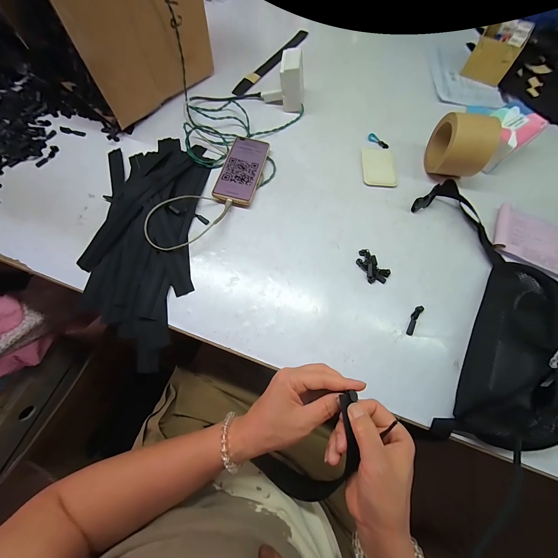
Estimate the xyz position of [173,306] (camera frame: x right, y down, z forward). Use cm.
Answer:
(-17.1, 4.4, 39.6)

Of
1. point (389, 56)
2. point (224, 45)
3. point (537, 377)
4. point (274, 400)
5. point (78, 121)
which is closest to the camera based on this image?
point (274, 400)

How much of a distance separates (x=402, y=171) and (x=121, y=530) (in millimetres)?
692

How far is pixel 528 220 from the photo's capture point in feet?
1.534

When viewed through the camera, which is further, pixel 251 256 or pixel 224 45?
pixel 224 45

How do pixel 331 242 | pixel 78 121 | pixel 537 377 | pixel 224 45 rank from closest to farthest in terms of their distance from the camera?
pixel 537 377, pixel 331 242, pixel 78 121, pixel 224 45

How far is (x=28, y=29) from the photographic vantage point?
19.18 inches

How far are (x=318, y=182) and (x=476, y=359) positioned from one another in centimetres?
40.1

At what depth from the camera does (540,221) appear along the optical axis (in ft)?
1.530

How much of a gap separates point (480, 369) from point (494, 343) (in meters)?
0.041

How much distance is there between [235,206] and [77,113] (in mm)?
450

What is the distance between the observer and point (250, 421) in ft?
0.893

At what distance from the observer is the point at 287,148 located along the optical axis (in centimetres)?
53.3

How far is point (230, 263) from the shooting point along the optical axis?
430mm

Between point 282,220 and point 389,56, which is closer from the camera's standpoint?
point 282,220

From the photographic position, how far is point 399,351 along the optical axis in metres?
0.380

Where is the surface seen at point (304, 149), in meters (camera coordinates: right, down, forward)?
(0.055, -0.281, 0.534)

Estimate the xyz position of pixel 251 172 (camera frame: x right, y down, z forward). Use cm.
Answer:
(-5.5, -21.3, 48.9)

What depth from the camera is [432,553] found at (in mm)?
809

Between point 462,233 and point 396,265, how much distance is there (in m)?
0.147

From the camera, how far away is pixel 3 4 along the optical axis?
46.2 cm

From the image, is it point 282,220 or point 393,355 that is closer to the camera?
point 393,355

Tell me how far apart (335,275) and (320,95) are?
0.474 metres
